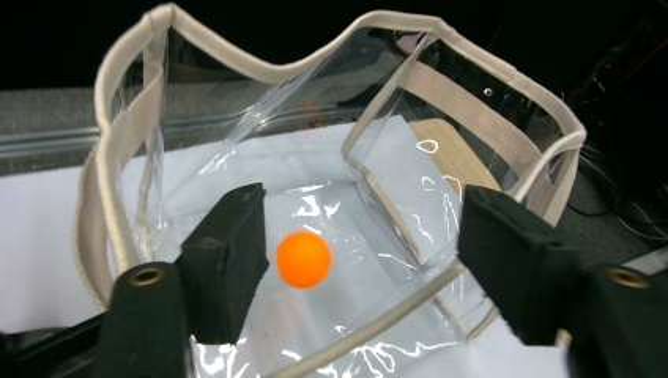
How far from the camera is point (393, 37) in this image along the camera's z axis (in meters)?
0.25

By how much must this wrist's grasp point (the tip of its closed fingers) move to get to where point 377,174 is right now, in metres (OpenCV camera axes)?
(0.042, -0.024, 0.290)

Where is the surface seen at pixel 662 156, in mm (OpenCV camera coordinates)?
(1173, -114, 1214)

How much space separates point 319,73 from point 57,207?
26.5cm

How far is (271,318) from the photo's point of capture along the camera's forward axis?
0.29 m

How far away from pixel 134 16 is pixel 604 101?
187.1 cm

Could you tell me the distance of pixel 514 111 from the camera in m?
0.27

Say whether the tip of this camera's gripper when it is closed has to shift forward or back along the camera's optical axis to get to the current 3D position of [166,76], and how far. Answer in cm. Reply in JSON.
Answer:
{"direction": "forward", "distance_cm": 8.4}

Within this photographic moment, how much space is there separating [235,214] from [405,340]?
270 mm

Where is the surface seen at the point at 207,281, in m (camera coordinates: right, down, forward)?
(-0.025, 0.018, 0.068)

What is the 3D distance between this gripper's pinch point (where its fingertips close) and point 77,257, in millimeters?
100

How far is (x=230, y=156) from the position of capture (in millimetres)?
377

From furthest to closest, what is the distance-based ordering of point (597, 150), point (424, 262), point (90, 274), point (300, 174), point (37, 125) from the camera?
point (597, 150) → point (37, 125) → point (300, 174) → point (424, 262) → point (90, 274)

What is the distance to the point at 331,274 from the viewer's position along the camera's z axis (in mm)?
324

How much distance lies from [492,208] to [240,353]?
0.25 metres

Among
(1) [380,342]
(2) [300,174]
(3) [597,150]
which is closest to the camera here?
(1) [380,342]

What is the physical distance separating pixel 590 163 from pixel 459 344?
165.1cm

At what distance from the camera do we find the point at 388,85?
0.30 meters

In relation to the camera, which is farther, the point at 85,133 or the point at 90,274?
the point at 85,133

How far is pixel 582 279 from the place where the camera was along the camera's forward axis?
0.07 metres

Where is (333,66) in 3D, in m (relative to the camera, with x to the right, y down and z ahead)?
(0.000, -0.089, 0.249)

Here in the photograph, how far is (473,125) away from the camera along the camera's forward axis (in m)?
0.30

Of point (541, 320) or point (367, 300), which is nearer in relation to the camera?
point (541, 320)

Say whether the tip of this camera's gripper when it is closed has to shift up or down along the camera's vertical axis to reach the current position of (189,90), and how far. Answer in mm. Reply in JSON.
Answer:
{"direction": "up", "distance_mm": 67}

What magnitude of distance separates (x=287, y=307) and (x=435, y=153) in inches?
10.85

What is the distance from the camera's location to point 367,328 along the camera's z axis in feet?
0.29

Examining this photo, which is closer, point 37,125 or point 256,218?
point 256,218
